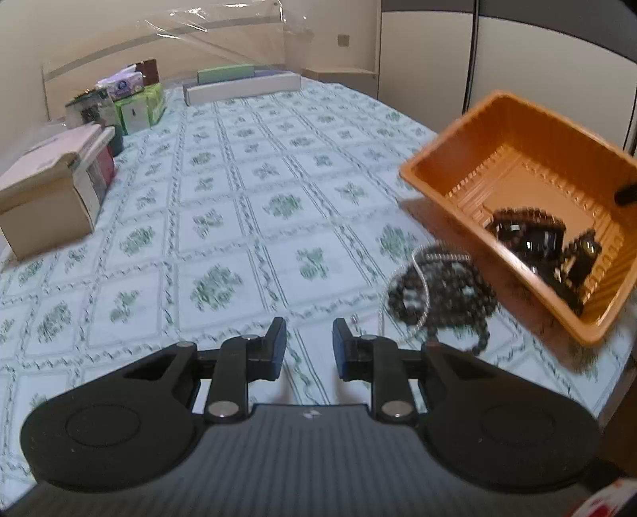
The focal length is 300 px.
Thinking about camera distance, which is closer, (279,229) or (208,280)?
(208,280)

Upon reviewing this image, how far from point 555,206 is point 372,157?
28.1cm

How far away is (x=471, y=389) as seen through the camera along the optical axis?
0.201 ft

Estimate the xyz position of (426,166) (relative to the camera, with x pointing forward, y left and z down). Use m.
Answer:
(0.317, -0.134, -0.099)

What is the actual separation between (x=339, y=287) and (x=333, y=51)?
207.8 centimetres

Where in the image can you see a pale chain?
(426, 292)

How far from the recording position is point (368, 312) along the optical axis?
0.22 meters

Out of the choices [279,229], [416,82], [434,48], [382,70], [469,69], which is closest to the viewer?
[279,229]

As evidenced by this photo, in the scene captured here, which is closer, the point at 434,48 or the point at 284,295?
the point at 284,295

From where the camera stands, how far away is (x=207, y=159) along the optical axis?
449 mm

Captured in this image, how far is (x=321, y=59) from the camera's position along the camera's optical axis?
1741mm

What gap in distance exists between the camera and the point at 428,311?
0.21m

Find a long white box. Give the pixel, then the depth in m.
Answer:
(243, 90), 0.787 m

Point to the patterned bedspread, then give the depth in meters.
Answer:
[238, 198], 0.350 meters

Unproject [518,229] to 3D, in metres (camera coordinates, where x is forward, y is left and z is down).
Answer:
(0.239, -0.204, -0.023)

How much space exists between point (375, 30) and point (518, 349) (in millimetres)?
2288

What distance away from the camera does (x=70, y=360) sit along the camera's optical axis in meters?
0.17

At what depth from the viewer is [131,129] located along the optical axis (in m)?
0.62

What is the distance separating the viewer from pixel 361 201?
0.34 metres

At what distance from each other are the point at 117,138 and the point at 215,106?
1.017ft
